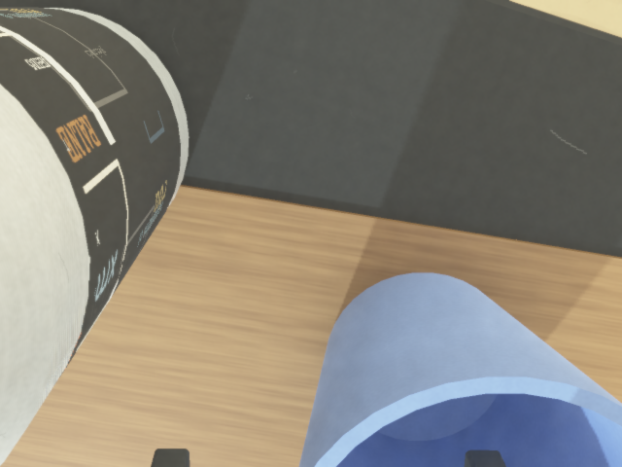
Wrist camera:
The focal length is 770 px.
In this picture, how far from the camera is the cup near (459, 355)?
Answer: From the look of it, the cup near (459, 355) is 14 cm from the camera.
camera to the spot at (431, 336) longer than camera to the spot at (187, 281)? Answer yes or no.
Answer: no
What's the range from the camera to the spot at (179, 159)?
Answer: The range from the camera to the spot at (179, 159) is 18 cm.
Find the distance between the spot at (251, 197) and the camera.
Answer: In this image, the depth of the spot at (251, 197) is roughly 20 cm.
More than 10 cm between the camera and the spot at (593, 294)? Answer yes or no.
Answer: yes
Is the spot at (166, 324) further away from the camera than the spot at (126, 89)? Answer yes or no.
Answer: yes
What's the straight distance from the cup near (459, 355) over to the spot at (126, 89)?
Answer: The actual distance between the cup near (459, 355) and the spot at (126, 89) is close to 8 cm.
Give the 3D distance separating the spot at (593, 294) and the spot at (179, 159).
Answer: The actual distance between the spot at (593, 294) and the spot at (179, 159) is close to 12 cm.
